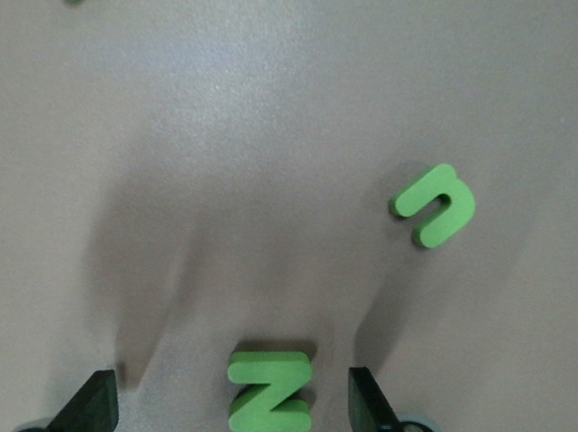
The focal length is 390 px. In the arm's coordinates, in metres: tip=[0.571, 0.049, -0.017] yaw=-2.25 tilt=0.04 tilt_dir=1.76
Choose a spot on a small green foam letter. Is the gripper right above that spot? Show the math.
Small green foam letter: at (264, 410)
Where the gripper would land: (233, 374)
Gap right in the image ≈ 0.014 m
Gap up in the image ≈ -0.006 m
Image right, in the arm's axes = (cos(yaw), sin(yaw)) = (cos(-2.25), sin(-2.25)) = (-0.628, -0.778)
Image up, in the arm's axes = (-sin(yaw), cos(yaw)) = (0.778, -0.628)
Move = gap right × image right + gap up × image up = 0.014 × (-0.628, -0.778) + (-0.006) × (0.778, -0.628) = (-0.013, -0.007) m
Target = tip + move = (0.571, 0.049) + (-0.013, -0.007) = (0.558, 0.042) m
Length of the move = √((-0.013)² + (-0.007)²) = 0.015 m
Lined up (within 0.02 m)? 0.015 < 0.02, so yes
